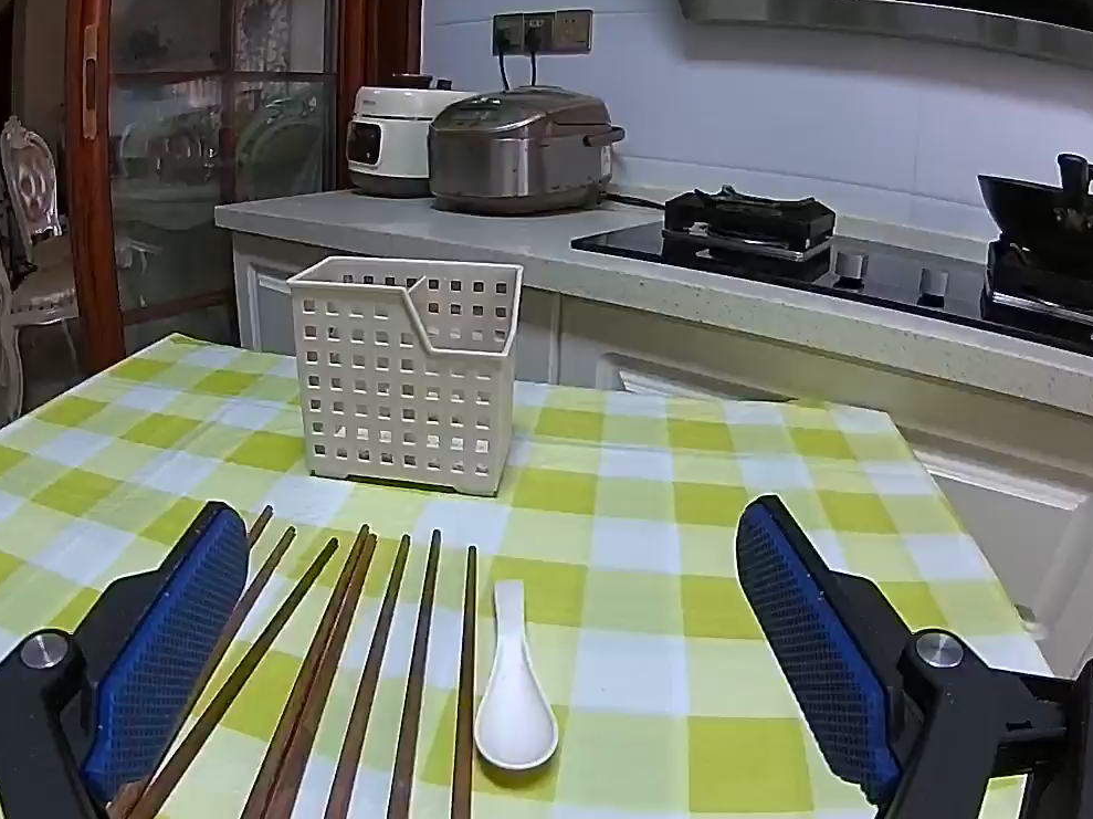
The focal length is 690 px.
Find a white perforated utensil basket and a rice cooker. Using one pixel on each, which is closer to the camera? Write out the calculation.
White perforated utensil basket: pixel (406, 349), depth ≈ 44.0 cm
Rice cooker: pixel (387, 135), depth ≈ 129.1 cm
Compare the depths: 44.0 < 129.1
Closer to the camera: white perforated utensil basket
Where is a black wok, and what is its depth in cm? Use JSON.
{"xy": [1074, 230], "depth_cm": 56.3}
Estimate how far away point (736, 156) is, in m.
1.206
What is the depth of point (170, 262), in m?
1.369
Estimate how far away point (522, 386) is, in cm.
66.5
